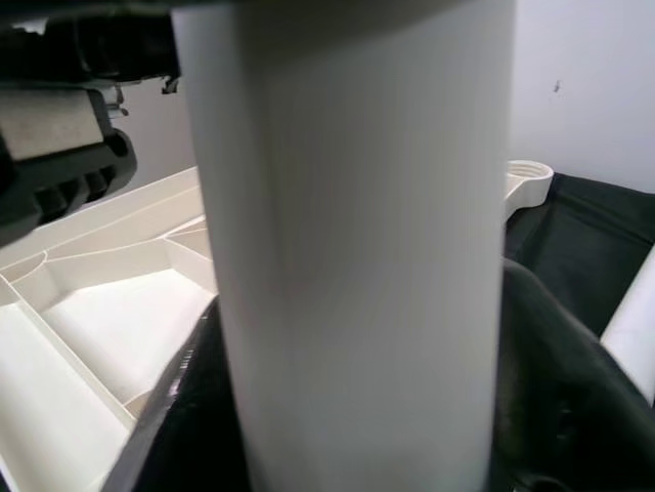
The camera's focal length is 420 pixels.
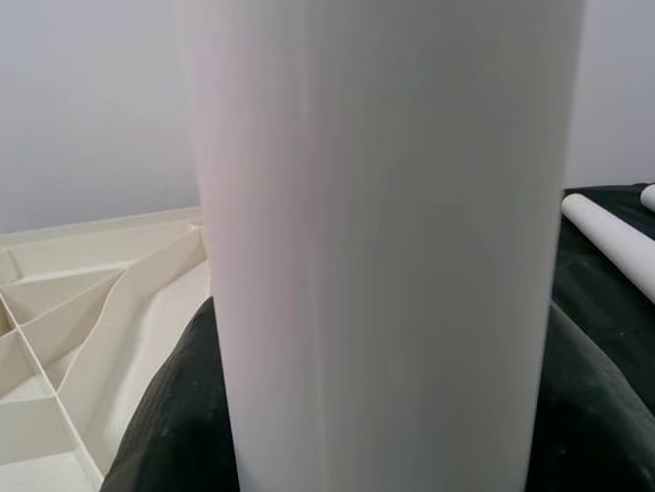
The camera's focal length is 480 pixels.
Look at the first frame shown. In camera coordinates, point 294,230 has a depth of 5.3 centimeters.
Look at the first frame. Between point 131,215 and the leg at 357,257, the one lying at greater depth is point 131,215.
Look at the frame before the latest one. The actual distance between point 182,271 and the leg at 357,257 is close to 35.5 centimeters.
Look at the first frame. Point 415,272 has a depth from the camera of 5.4 centimeters.
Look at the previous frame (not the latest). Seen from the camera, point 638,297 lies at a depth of 33.7 centimeters.
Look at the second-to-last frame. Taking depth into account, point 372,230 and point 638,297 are 38.2 centimeters apart.
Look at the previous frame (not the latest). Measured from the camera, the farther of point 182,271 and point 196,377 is point 182,271.
